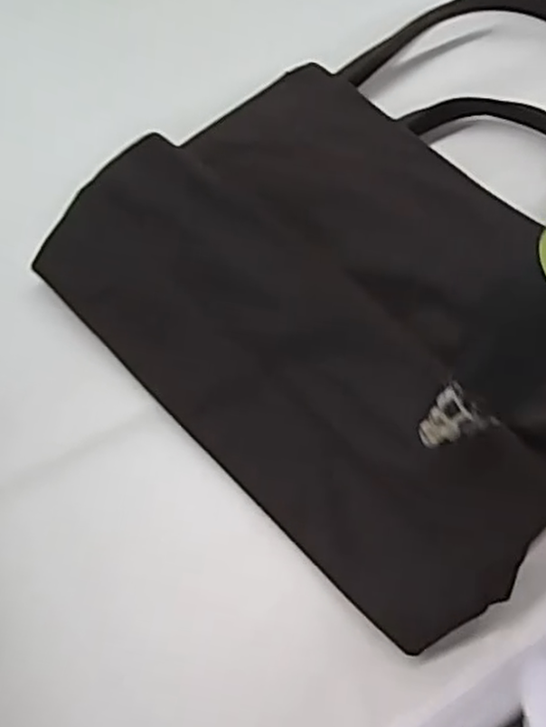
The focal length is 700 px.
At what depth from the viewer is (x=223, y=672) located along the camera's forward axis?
0.416 m

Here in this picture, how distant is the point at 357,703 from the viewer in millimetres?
408

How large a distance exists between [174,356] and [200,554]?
131 mm

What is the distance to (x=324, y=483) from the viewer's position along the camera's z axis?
440 millimetres

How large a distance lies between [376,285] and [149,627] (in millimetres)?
263

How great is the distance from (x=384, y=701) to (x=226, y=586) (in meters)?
0.110

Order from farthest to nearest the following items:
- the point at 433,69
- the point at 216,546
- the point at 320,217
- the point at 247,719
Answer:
1. the point at 433,69
2. the point at 320,217
3. the point at 216,546
4. the point at 247,719

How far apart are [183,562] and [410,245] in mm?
267

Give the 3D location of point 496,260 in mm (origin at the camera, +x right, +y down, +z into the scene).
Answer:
(160, -75, 489)

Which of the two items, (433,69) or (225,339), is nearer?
(225,339)

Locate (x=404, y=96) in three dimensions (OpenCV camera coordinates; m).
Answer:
(0.119, -0.241, 0.604)

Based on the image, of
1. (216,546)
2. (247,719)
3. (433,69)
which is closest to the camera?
(247,719)

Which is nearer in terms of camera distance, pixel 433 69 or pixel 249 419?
pixel 249 419

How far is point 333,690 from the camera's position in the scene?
0.411m

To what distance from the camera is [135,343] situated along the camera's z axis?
0.486 m

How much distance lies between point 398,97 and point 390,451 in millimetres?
340

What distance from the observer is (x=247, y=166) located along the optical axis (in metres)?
0.523

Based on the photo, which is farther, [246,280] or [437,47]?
[437,47]

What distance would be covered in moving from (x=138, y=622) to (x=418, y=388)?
0.726ft

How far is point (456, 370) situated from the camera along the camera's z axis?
443 millimetres

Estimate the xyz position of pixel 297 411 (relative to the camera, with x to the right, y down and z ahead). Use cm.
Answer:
(1.7, 2.9, 45.6)

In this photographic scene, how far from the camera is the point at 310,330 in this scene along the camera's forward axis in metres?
0.472

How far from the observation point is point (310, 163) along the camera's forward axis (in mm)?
529
